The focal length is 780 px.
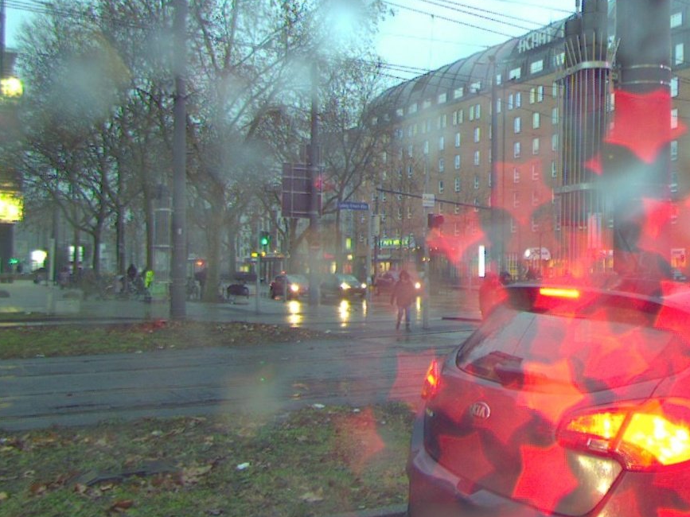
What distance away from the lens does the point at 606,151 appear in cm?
590

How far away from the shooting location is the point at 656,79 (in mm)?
5919

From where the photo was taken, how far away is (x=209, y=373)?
450 inches

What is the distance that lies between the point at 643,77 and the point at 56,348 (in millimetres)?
12109

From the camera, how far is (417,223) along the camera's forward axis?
2123 cm

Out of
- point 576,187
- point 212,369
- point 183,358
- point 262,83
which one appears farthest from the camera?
point 262,83

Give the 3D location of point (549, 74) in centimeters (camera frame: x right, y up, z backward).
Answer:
(164, 142, -612)

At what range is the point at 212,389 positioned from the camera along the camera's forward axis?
10.2 m

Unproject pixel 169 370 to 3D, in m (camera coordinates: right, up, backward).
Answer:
(-2.56, -1.60, -12.13)

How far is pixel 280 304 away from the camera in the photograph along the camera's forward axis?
3881 cm

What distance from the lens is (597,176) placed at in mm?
5896

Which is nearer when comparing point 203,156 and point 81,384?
point 81,384

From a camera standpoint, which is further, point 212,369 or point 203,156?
point 203,156

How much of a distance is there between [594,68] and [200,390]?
254 inches

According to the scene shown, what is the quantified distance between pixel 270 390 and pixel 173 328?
943 cm

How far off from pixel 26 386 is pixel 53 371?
1.48 metres

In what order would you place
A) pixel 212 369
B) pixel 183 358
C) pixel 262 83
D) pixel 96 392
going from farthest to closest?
pixel 262 83, pixel 183 358, pixel 212 369, pixel 96 392

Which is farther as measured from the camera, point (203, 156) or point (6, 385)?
point (203, 156)

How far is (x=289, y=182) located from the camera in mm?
39006

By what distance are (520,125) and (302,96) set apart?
33208 mm

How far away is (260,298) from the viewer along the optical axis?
122ft

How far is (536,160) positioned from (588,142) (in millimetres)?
474

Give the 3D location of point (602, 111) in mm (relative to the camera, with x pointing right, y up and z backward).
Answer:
(2024, 1110, -5944)
